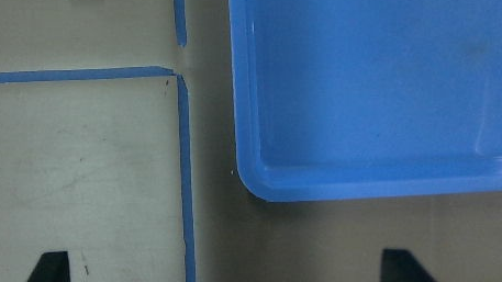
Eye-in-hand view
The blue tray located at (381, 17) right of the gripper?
Yes
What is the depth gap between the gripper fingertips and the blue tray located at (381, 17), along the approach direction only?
13.2in in the pointing direction.
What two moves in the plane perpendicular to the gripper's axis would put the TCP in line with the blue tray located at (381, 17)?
You'd move 6.6in right and 2.9in up.
